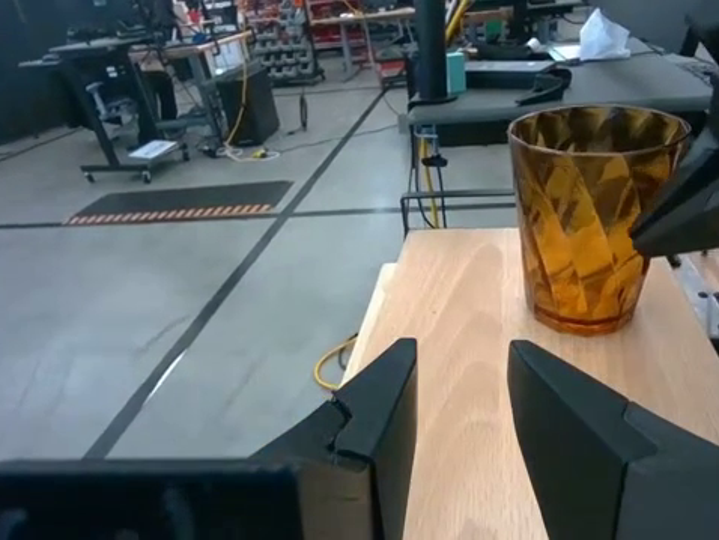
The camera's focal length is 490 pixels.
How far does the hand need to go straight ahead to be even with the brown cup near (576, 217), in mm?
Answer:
142 mm in the pointing direction.
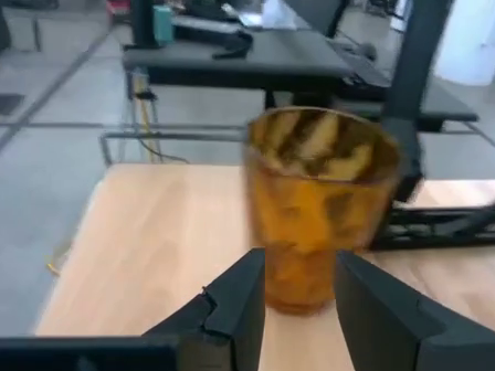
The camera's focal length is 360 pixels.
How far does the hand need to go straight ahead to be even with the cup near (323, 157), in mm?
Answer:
129 mm in the pointing direction.
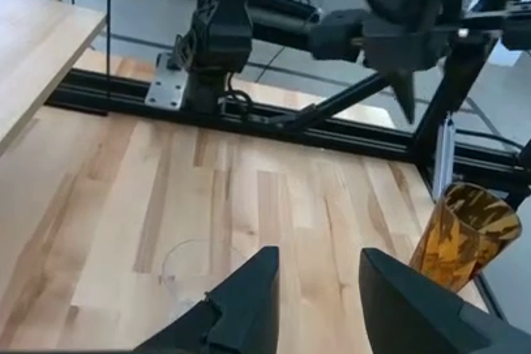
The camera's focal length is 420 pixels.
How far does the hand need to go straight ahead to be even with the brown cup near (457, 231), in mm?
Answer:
307 mm in the pointing direction.
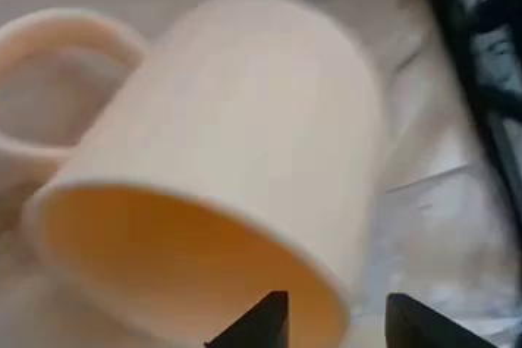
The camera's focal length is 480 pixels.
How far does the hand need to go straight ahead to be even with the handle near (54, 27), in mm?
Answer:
56 mm in the pointing direction.
